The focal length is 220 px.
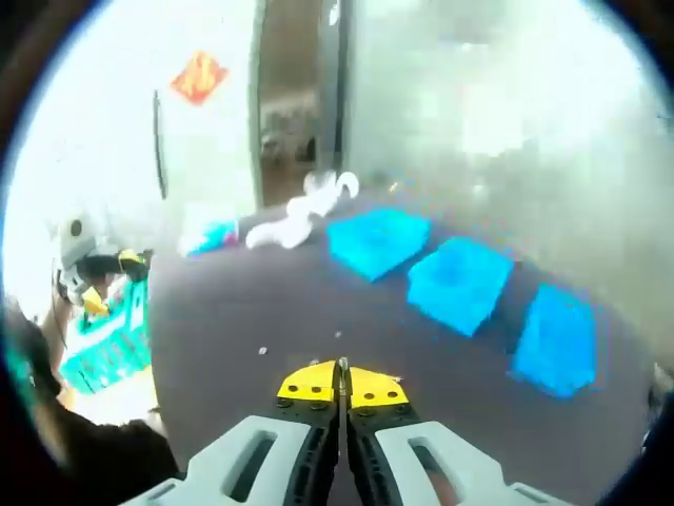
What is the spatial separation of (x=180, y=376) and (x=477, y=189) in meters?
0.683

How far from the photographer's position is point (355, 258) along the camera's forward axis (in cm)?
36.6

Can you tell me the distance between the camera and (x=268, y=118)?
1.249 metres

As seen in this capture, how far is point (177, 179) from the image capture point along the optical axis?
3.707ft

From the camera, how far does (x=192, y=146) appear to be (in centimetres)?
108.3

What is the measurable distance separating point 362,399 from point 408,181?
65.8 cm

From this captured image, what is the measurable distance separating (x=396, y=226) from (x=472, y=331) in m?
0.277

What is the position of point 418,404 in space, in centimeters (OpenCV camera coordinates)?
(7.0, 14.5, 18.3)

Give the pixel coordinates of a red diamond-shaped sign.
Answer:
[198,76]

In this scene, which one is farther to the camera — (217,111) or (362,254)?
(217,111)

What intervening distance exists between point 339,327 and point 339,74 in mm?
801

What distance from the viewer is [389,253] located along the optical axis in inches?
13.88

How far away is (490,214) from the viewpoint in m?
0.478

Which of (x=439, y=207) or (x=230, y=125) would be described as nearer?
(x=439, y=207)

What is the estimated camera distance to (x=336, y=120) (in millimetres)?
685

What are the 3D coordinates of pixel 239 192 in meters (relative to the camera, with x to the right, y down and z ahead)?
(-0.805, -0.501, 1.459)

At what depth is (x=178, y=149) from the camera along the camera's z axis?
1.031 m

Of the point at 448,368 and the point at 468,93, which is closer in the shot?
the point at 448,368
